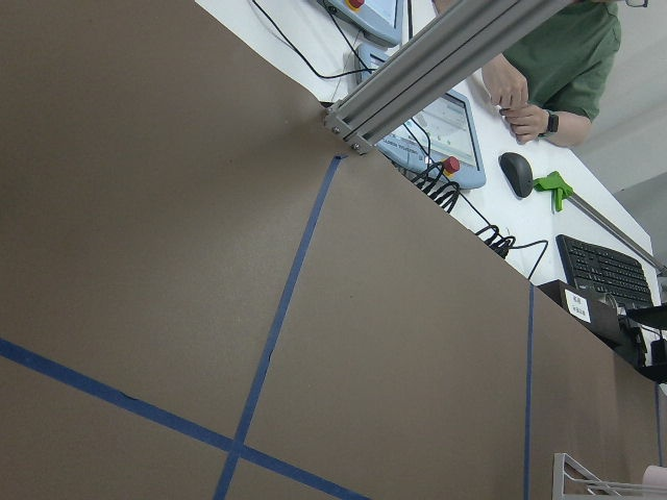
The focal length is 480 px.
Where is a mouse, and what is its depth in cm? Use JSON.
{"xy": [515, 166], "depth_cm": 105.4}
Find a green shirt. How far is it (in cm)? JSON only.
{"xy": [564, 57], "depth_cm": 127.5}
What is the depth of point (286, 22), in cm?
77.6
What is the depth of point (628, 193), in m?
2.127
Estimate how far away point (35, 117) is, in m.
0.380
